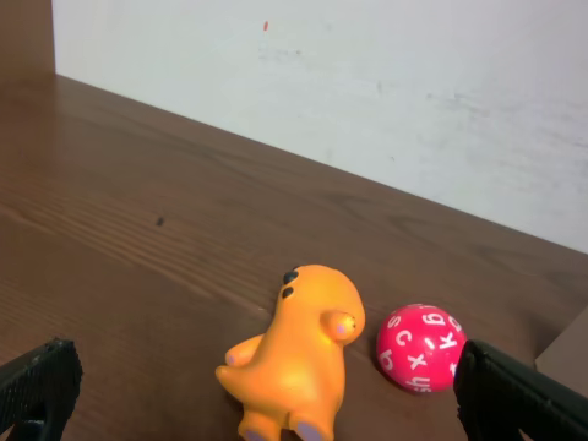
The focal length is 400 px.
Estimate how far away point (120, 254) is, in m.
0.359
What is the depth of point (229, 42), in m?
0.573
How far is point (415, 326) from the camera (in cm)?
28.7
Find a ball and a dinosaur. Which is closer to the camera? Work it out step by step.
Ball: at (420, 347), depth ≈ 28.0 cm
Dinosaur: at (303, 355), depth ≈ 23.0 cm
Comparison: 23.0 < 28.0
Closer to the camera: dinosaur
